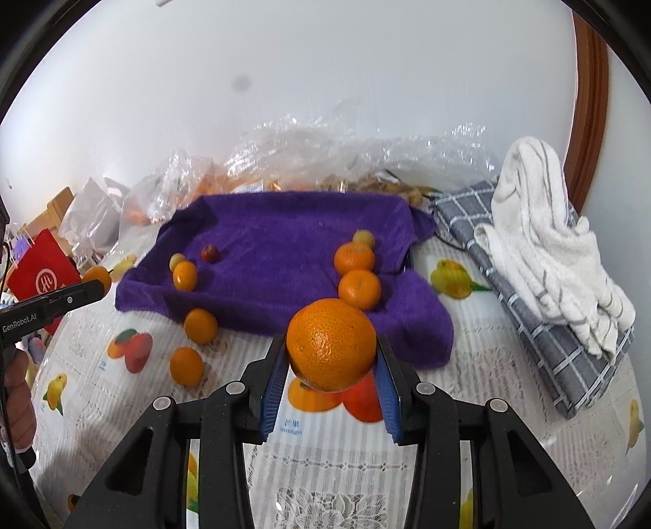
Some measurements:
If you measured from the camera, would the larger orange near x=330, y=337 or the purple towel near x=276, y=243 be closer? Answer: The larger orange.
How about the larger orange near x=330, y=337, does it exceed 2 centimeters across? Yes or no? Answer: Yes.
